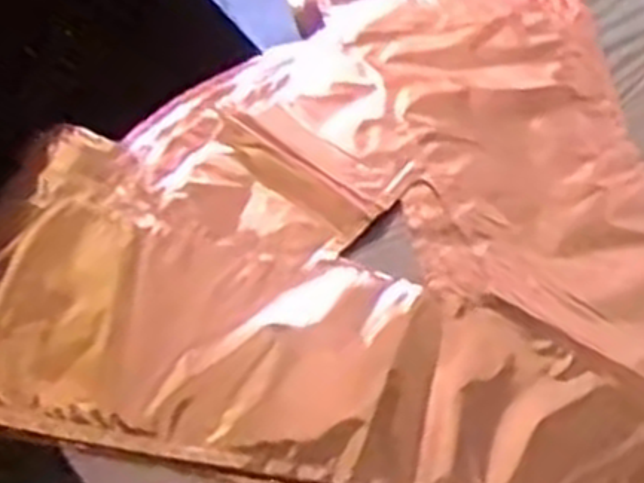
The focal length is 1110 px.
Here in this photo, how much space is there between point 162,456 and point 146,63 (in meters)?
0.364

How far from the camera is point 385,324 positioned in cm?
51.8

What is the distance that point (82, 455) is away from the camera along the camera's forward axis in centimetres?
49.9

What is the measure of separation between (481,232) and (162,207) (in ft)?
0.532

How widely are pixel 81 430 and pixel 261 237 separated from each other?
0.127m

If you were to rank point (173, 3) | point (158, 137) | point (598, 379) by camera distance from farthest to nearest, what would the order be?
point (173, 3) → point (158, 137) → point (598, 379)

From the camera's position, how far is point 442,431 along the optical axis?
0.484 meters

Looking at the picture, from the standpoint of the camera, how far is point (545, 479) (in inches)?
18.70

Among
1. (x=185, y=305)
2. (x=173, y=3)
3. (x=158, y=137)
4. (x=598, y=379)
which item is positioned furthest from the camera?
(x=173, y=3)

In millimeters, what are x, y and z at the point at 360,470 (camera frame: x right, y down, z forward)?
(17, 100, 482)

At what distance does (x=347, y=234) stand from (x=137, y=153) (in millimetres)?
122

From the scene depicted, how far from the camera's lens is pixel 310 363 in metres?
0.512

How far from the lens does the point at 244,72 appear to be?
2.067ft

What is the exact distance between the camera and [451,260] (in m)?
0.541

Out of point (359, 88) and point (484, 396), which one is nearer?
point (484, 396)

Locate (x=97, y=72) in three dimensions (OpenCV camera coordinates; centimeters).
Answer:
(-14.5, -11.0, 75.9)

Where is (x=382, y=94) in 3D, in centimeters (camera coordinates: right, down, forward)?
(3.4, -8.0, 61.2)

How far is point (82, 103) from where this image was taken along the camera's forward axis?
0.773m

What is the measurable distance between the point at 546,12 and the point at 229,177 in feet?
0.670

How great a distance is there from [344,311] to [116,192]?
13.9 centimetres

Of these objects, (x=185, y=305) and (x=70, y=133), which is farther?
(x=70, y=133)

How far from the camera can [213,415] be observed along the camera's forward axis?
1.692ft

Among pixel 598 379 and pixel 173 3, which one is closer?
pixel 598 379
